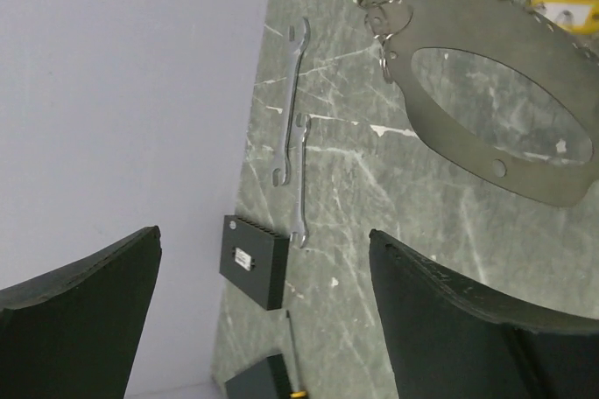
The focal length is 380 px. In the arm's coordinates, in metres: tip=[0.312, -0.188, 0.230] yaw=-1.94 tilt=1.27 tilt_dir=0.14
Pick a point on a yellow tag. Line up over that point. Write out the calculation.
Yellow tag: at (578, 14)
Going straight down, the gripper lands at: (529, 236)
Error right in the picture ~ 0.043 m
Error up in the picture ~ 0.139 m
Picture right, in the arm's axes = (cos(yaw), sin(yaw)) = (cos(-1.94), sin(-1.94)) = (-0.361, -0.933)
Picture up, in the arm's axes = (-sin(yaw), cos(yaw)) = (0.933, -0.361)
Move = error right * picture right + error up * picture up = 0.043 * (-0.361, -0.933) + 0.139 * (0.933, -0.361) = (0.114, -0.090) m
Goal = tip + move = (0.312, -0.188) + (0.114, -0.090) = (0.426, -0.278) m
Length of the move = sqrt(0.114**2 + (-0.090)**2) = 0.145 m
Lined up before moving (within 0.02 m)? 0.145 >= 0.02, so no
